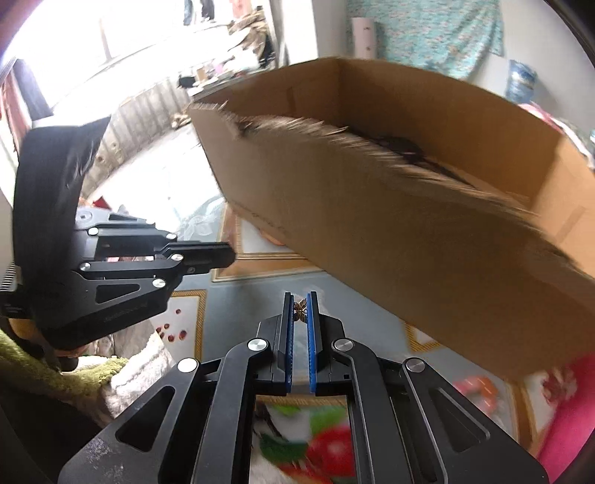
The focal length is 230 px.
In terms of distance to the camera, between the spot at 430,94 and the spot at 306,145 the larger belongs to the spot at 430,94.
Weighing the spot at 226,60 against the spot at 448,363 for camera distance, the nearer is the spot at 448,363.
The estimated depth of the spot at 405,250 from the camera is 8.5 cm.
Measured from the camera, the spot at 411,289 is 10.2 cm away.
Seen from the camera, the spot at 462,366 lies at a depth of 11.3 cm.
